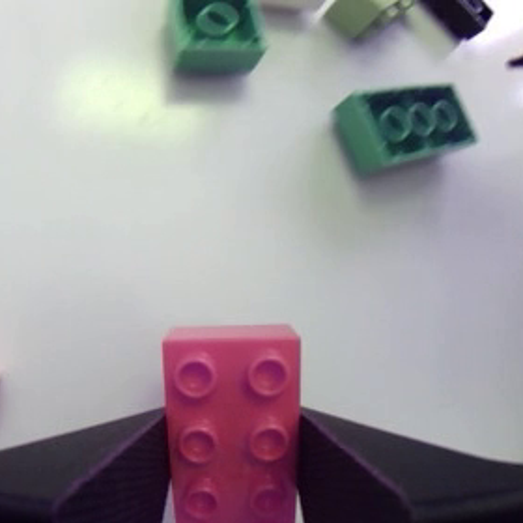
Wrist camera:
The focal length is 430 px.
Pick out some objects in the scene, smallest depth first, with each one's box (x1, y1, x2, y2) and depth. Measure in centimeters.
- green toy brick: [168, 0, 267, 73]; 13.1 cm
- green toy brick: [334, 86, 476, 174]; 14.9 cm

